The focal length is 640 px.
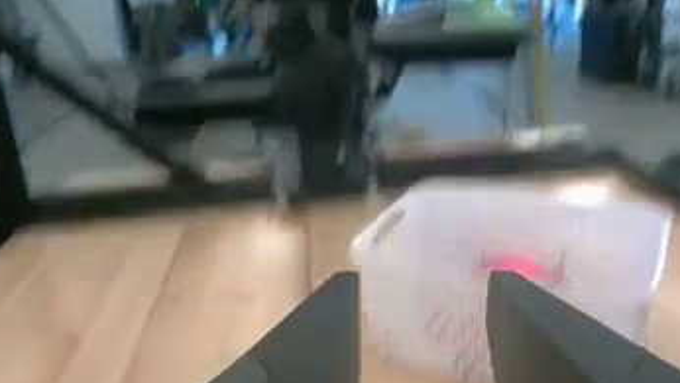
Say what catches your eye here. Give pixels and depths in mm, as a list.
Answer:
- tupperware (594, 262): 477 mm

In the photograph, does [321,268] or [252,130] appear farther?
[252,130]

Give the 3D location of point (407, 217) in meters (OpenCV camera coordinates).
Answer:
(0.054, 0.020, 0.501)

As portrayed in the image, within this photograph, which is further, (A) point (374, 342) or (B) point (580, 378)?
(A) point (374, 342)

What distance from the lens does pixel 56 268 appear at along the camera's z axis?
0.647 meters

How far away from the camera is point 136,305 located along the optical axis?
56.0 cm

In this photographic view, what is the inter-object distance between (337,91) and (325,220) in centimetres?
14.8

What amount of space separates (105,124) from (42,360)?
1.034 ft

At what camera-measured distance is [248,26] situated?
55.1cm

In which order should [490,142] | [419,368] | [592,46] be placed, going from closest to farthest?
[419,368], [490,142], [592,46]

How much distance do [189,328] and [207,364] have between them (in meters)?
0.055

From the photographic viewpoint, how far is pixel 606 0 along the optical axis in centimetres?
426.4

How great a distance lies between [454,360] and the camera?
1.345 ft

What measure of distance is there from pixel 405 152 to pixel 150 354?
18.46 inches

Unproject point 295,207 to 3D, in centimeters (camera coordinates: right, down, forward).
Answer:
(-5.0, 1.8, 74.4)

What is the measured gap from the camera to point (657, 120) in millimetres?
3576

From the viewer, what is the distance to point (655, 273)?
1.192 feet

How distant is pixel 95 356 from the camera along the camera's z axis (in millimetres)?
489
